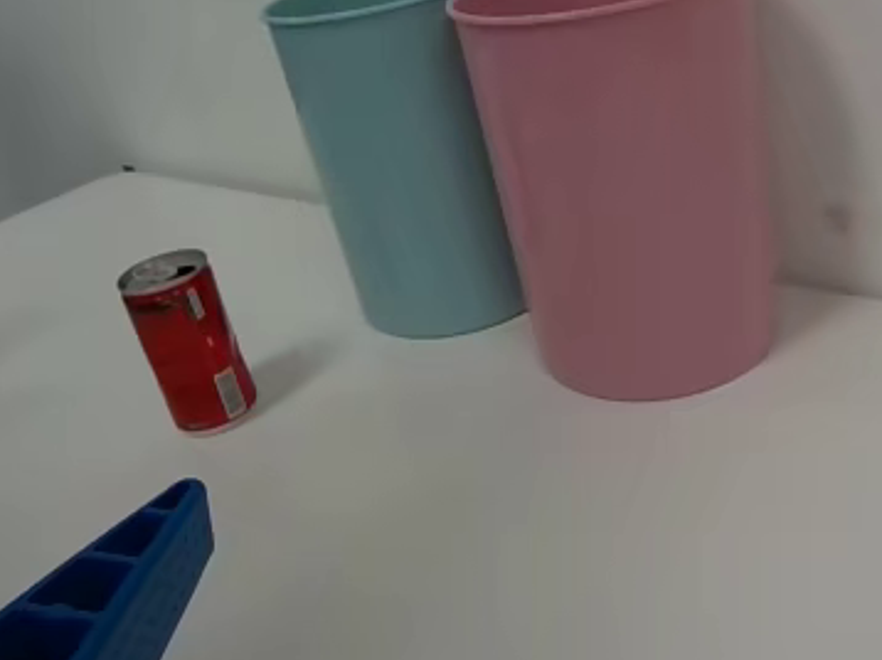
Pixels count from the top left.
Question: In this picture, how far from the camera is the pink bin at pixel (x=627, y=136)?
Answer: about 18.3 in

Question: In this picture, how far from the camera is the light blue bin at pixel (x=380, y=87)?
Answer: about 22.1 in

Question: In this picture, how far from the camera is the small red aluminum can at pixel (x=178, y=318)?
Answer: about 21.8 in

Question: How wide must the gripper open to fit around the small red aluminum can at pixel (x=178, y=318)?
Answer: about 2.0 in

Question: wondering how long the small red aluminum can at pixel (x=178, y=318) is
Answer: about 4.3 in

